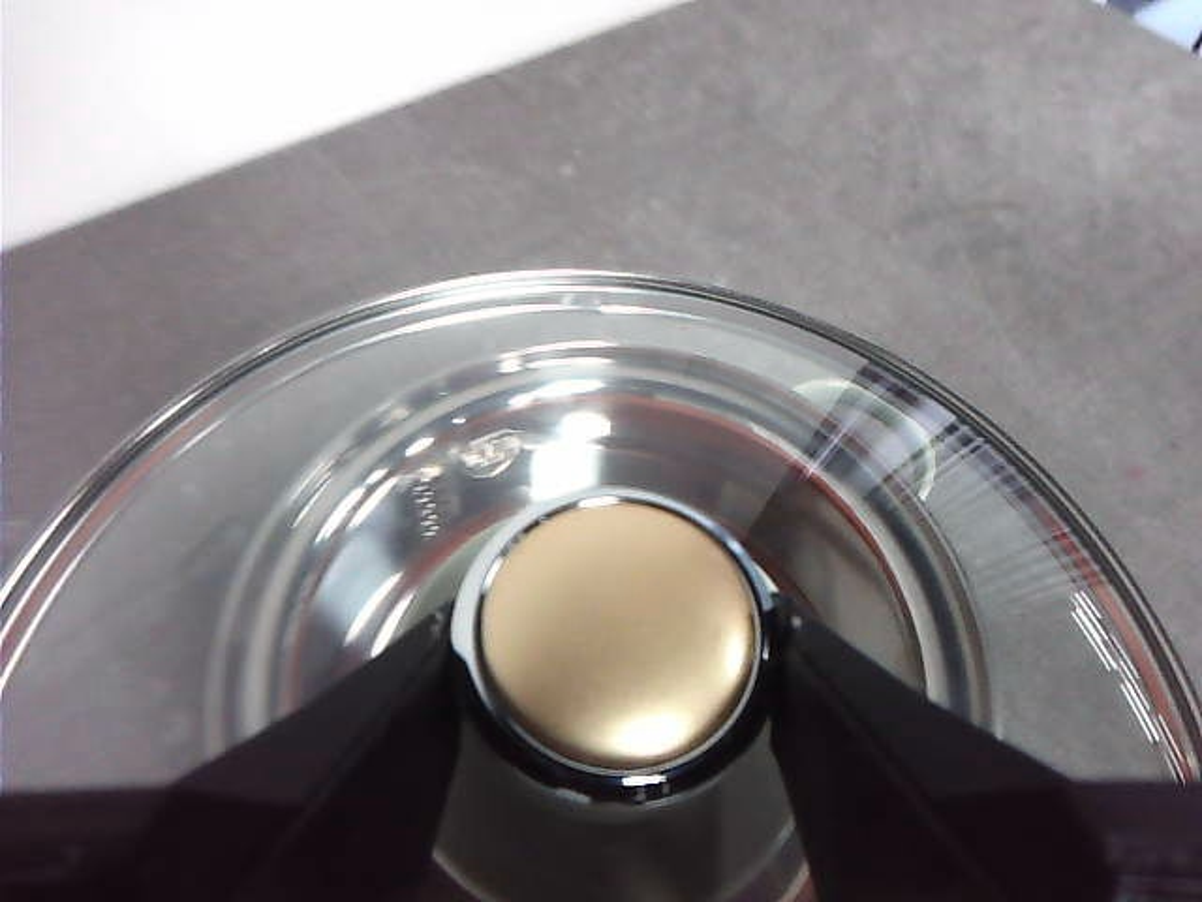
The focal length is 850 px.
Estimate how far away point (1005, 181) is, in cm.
64.2
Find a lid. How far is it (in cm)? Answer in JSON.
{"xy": [406, 474], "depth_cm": 19.7}
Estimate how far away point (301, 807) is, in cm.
7.5
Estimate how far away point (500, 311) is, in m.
0.208
